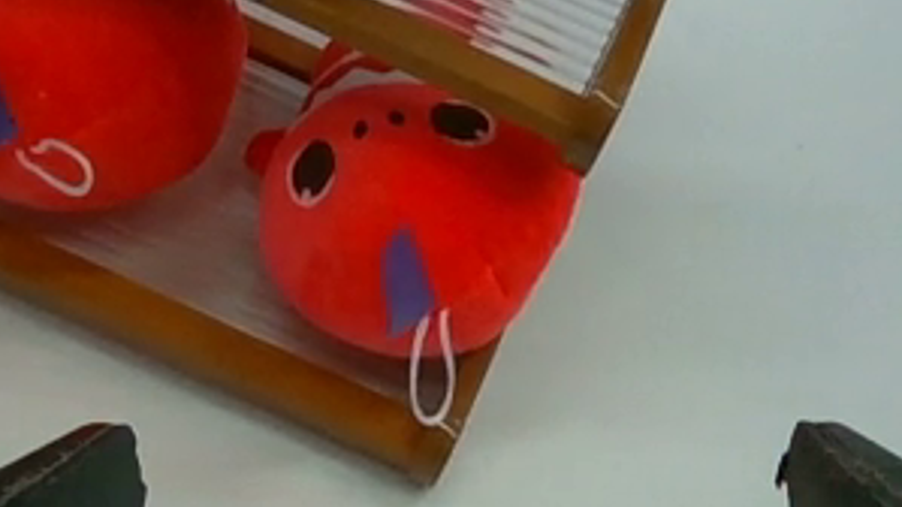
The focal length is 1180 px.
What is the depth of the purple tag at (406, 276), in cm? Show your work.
Actual size ≈ 3.1 cm
Edges: (400, 230), (414, 326)
Size in the image = √((414 − 400)² + (326 − 230)²) = 97 px
Distance from the camera = focal length × actual size ÷ size in the image = 1180 × 3.1 ÷ 97 = 37.7 cm
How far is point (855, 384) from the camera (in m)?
0.55
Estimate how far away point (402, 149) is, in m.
0.39
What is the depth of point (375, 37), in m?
0.36
